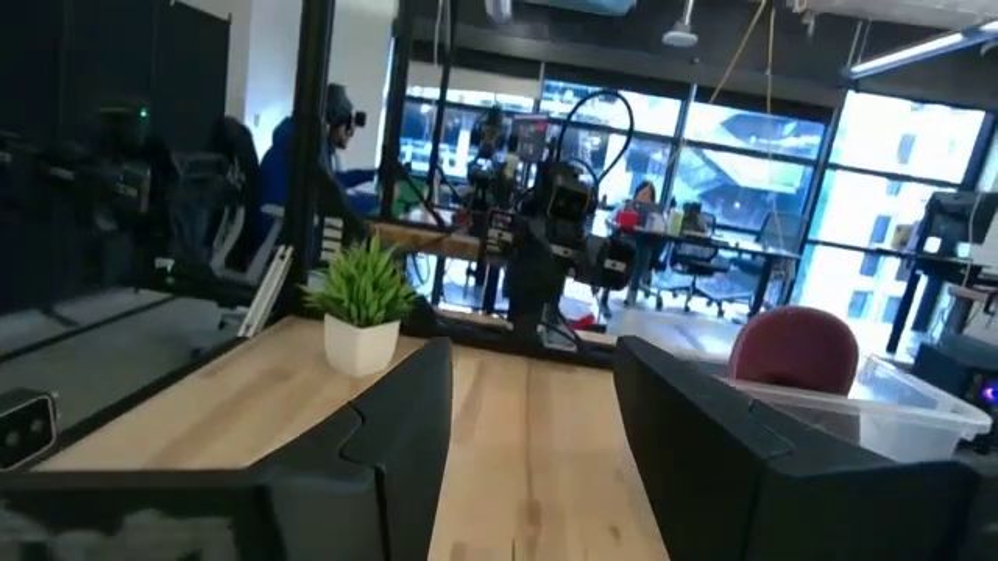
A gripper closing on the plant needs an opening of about 10.4 cm.
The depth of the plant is 58.4 cm.
